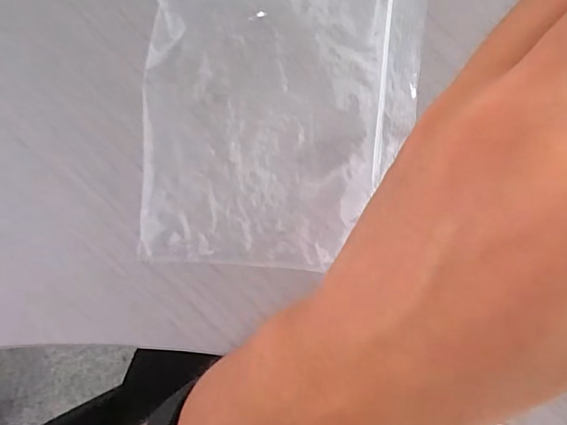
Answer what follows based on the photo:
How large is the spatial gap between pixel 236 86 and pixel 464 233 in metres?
0.125

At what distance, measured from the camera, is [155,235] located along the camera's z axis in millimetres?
196

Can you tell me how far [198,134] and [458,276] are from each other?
0.127m

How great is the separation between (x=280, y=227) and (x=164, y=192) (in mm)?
46

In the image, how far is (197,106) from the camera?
0.197 meters

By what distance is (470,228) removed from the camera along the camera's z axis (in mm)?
96

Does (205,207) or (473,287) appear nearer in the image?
(473,287)

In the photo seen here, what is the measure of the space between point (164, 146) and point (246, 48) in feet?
0.160

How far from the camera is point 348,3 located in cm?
18.4

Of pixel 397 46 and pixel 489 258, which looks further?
pixel 397 46

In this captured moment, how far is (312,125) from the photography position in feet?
0.619

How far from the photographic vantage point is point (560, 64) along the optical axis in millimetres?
93

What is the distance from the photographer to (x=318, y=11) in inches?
7.39

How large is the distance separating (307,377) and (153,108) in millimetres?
121

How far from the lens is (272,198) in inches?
7.45

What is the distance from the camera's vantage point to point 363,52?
183 mm

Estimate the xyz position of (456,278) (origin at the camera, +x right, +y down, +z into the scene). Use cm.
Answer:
(3.7, 1.4, 9.9)

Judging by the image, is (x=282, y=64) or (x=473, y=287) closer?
(x=473, y=287)

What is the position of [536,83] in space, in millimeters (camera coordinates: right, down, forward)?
(51, -26, 94)

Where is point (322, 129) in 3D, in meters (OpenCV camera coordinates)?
(0.016, -0.031, 0.187)
